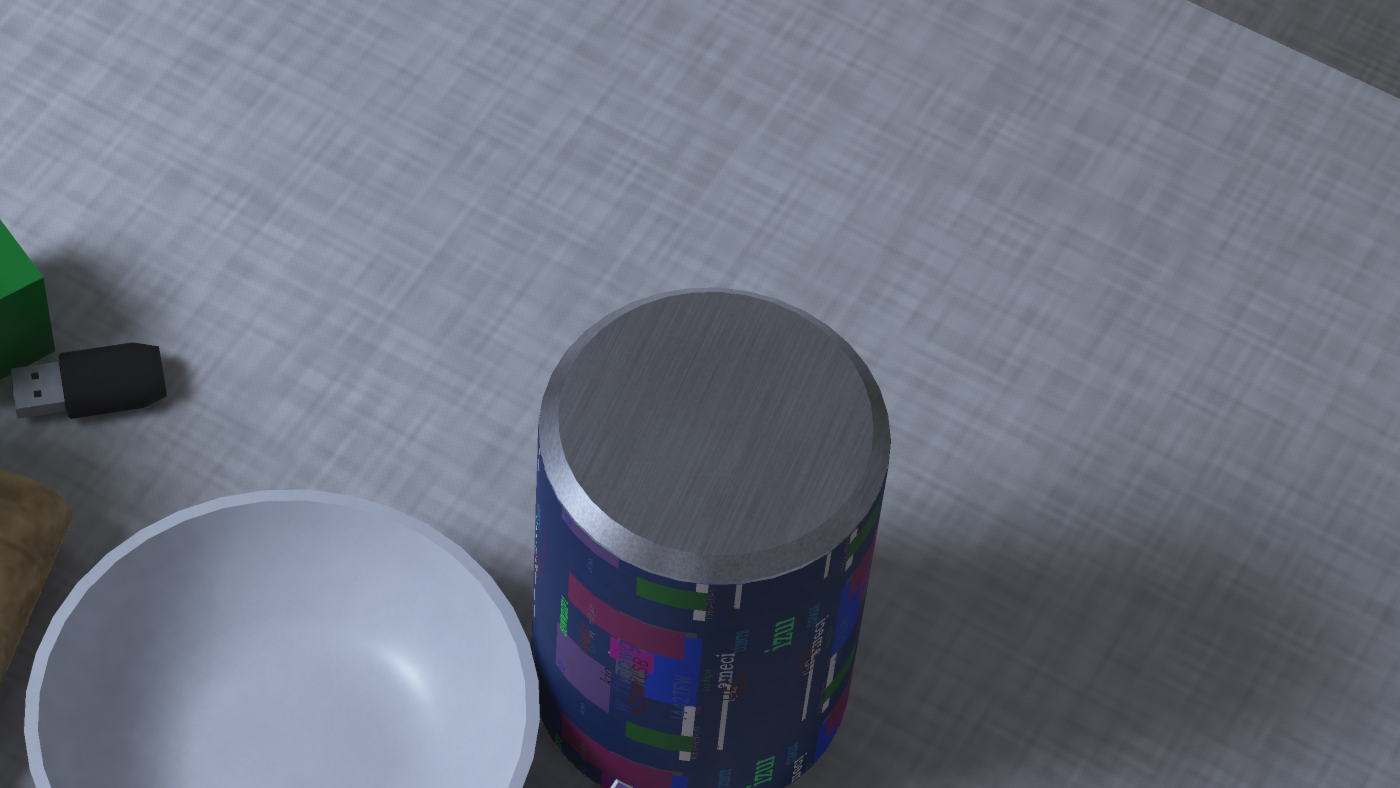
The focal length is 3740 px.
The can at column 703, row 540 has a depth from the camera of 30.1 inches.
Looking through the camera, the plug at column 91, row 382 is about 35.4 inches away.
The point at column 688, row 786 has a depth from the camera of 32.9 inches.
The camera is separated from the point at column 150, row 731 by 33.5 inches.
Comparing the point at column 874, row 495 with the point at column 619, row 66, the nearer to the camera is the point at column 874, row 495.
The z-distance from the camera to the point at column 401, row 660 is 34.0 inches.
